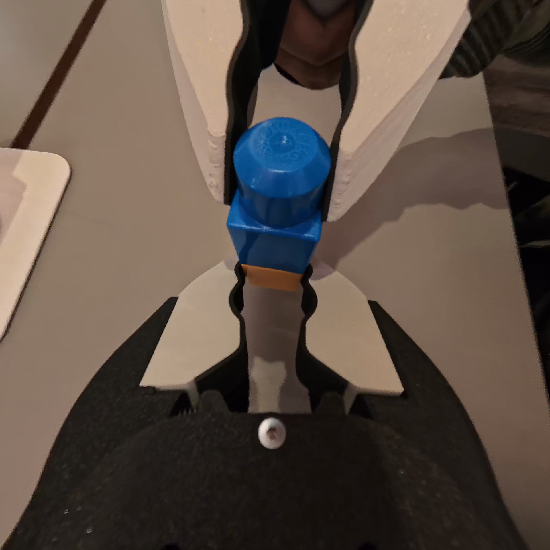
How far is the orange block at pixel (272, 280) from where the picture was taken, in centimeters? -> The camera is 12 cm from the orange block at pixel (272, 280).
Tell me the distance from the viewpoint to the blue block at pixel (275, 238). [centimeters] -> 7 cm, roughly.
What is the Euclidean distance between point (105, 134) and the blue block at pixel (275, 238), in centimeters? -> Around 33 cm.
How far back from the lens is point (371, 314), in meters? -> About 0.09 m.
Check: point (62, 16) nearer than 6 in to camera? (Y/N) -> N
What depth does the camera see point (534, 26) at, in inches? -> I'd estimate 7 in.
